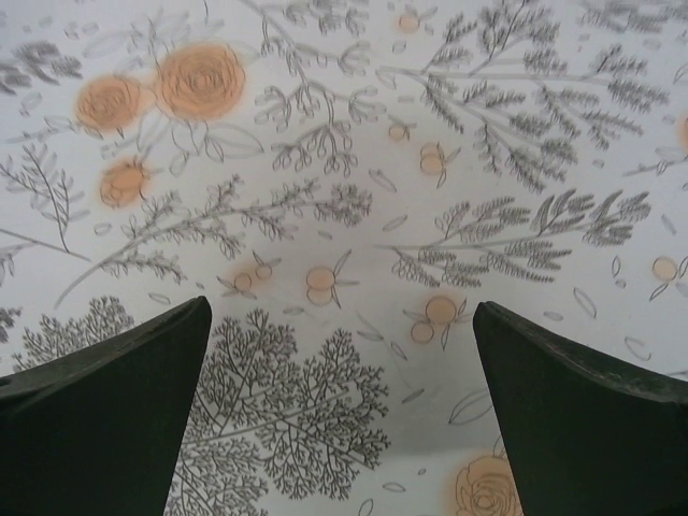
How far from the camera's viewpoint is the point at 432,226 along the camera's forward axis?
0.17 meters

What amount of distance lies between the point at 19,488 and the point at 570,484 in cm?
10.1

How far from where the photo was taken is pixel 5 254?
0.558ft

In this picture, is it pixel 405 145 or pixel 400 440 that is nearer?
pixel 400 440

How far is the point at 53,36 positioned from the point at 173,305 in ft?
0.46

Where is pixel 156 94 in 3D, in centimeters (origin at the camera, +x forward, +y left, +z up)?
(18.5, 8.4, 7.1)

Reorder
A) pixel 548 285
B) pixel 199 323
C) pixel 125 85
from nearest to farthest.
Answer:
pixel 199 323 → pixel 548 285 → pixel 125 85

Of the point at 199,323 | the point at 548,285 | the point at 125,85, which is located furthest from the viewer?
the point at 125,85

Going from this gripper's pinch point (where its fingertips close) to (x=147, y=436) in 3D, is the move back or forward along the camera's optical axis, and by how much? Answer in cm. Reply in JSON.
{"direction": "back", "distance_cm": 4.5}

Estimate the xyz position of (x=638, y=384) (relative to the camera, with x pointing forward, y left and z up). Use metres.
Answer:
(0.077, -0.054, -0.024)

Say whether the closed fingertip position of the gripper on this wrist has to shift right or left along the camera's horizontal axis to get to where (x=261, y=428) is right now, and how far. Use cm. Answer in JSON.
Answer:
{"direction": "left", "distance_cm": 2.9}

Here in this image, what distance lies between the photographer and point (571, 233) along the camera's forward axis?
0.17 meters

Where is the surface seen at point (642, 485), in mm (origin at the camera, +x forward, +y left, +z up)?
(67, -48, -37)

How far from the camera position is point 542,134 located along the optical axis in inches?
6.97

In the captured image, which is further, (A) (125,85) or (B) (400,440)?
(A) (125,85)

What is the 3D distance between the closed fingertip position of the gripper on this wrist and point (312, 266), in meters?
0.03

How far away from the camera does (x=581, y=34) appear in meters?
0.19

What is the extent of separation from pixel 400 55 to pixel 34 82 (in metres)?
0.16

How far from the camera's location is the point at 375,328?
0.16 metres

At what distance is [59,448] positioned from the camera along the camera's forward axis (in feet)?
0.24

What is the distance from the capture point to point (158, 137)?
7.09 inches

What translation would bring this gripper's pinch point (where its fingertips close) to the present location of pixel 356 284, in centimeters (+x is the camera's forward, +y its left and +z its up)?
(1.5, -0.6, 0.8)

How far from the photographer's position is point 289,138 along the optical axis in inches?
7.03

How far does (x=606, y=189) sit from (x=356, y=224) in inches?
4.08

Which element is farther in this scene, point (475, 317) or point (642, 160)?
point (642, 160)

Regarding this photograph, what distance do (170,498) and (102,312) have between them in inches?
2.90

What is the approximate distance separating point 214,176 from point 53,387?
117 mm
